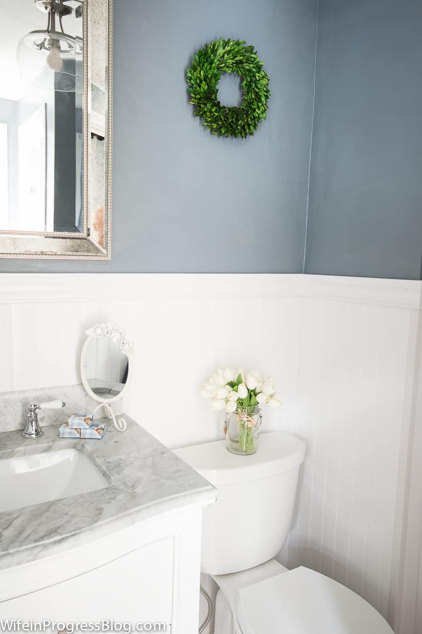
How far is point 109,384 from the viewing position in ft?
4.46

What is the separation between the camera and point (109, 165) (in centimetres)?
134

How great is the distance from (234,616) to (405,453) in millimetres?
700

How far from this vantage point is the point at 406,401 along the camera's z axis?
4.65 feet

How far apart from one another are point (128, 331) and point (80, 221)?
1.18 ft

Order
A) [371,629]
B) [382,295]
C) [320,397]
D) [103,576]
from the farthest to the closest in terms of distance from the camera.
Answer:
1. [320,397]
2. [382,295]
3. [371,629]
4. [103,576]

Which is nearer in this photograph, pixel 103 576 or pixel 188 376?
pixel 103 576

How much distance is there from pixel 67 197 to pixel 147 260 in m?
0.31

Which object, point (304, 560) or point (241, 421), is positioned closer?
point (241, 421)

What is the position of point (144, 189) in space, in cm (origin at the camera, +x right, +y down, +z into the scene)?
(-21, -39, 144)

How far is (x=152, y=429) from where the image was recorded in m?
1.54

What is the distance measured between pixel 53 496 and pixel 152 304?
0.63 m

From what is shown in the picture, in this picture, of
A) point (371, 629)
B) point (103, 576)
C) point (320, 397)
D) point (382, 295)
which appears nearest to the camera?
point (103, 576)

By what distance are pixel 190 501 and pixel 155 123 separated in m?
1.09

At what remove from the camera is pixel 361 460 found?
62.0 inches

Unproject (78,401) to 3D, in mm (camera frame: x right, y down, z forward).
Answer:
(-383, 244, 1351)

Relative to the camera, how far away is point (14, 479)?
1113mm

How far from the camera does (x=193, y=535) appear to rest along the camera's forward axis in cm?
100

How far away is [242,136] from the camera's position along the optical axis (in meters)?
1.61

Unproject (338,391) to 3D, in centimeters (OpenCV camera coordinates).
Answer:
(45, 27, 167)

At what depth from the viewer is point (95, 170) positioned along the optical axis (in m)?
1.32

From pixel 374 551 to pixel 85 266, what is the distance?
1.29 metres

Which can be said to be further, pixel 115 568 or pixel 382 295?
pixel 382 295
